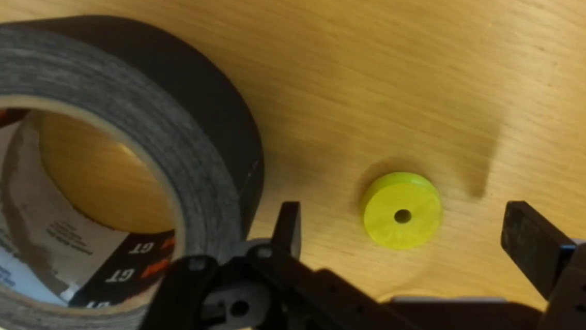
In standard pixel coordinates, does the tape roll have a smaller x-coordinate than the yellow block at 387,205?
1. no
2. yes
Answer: 2
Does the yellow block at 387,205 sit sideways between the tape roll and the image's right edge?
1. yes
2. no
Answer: 1
